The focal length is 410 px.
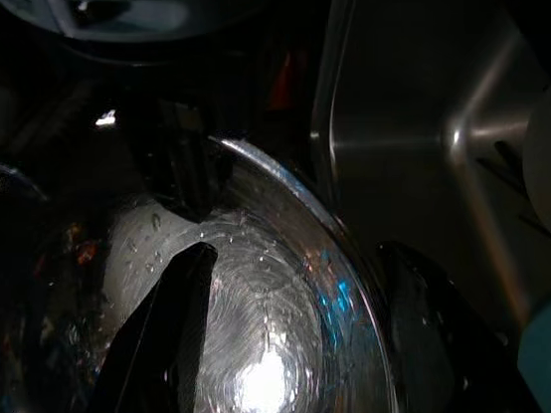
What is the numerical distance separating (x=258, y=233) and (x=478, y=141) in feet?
1.477

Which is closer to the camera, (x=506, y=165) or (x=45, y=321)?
(x=45, y=321)

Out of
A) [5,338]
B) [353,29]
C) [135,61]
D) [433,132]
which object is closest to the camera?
[135,61]

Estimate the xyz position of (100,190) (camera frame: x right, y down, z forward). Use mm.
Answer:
(-62, -6, 143)

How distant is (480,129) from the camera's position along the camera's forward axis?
494mm

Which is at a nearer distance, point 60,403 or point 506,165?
point 60,403

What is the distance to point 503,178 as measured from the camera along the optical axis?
0.474 metres

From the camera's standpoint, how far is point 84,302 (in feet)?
0.517

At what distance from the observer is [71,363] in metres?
0.153

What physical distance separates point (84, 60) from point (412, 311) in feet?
0.289

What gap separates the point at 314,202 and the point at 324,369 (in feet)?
0.197

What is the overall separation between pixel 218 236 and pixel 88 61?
7.7cm

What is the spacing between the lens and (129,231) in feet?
0.511

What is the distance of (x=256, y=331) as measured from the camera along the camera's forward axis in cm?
14.7

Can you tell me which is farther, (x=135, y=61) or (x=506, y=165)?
(x=506, y=165)

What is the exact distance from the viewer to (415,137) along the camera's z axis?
53.2cm

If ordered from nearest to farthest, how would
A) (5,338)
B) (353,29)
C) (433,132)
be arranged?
(5,338) < (353,29) < (433,132)

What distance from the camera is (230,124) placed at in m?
0.105

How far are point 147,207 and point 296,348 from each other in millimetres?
75

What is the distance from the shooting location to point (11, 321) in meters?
0.146

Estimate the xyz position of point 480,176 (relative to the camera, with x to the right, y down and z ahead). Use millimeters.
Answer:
(253, -37, 507)

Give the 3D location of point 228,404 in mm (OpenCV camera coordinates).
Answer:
(-17, 70, 144)

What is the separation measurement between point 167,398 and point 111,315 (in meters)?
0.103
